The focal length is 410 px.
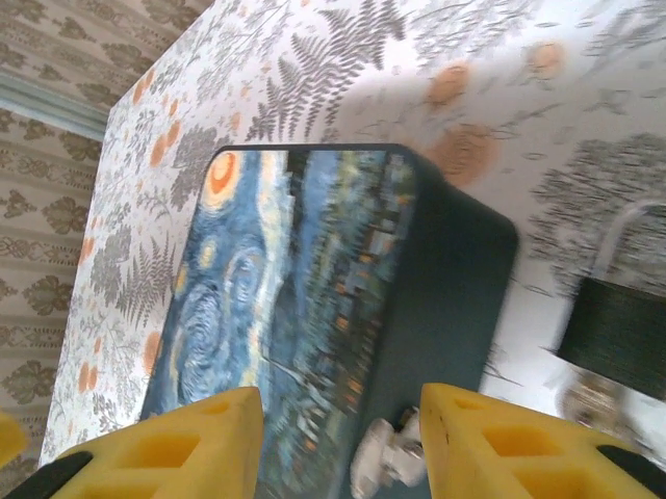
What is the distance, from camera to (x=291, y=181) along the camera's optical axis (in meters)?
0.145

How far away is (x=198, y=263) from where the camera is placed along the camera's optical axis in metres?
0.183

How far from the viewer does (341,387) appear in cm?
11.1

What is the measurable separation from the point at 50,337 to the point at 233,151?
69.3cm

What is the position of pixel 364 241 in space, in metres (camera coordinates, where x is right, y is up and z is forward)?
(0.008, 0.002, 0.115)

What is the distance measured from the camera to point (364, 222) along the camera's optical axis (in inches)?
4.56

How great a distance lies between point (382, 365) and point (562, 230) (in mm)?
90

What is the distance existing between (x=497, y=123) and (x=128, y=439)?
17.3 cm

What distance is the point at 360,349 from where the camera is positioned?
0.358 feet

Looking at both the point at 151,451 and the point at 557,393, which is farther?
the point at 557,393

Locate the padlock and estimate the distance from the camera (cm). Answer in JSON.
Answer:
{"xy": [609, 324], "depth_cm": 12.2}

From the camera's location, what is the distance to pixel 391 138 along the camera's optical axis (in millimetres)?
218

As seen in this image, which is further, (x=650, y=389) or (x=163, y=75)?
(x=163, y=75)

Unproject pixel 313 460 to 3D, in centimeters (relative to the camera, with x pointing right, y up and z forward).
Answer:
(-0.6, -5.9, 11.3)

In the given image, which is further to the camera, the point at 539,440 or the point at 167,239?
the point at 167,239

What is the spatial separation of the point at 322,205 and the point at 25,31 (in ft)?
2.154

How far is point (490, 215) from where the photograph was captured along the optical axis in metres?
0.140

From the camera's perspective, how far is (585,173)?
14.6 cm
